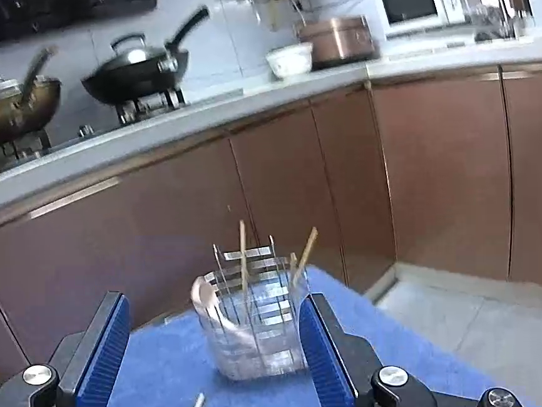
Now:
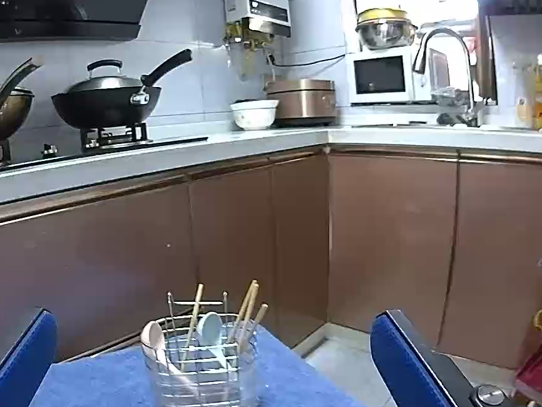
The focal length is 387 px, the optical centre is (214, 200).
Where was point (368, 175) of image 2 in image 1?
[414, 105]
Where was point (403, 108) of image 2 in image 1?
[439, 32]
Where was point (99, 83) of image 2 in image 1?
[125, 58]
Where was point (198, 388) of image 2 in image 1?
[256, 342]
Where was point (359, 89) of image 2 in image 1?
[391, 20]
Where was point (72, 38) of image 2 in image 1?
[92, 22]
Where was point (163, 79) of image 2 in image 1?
[187, 43]
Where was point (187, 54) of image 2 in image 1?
[204, 13]
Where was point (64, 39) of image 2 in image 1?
[84, 24]
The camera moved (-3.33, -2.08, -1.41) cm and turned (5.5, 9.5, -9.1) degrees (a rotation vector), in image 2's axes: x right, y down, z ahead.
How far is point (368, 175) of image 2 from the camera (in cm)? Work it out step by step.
In image 1: (414, 105)
Lens distortion: too large to triangulate
Estimated depth: about 114.6 cm
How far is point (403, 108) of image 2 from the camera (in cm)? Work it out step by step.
In image 1: (439, 32)
Lens distortion: too large to triangulate
Estimated depth: about 149.2 cm
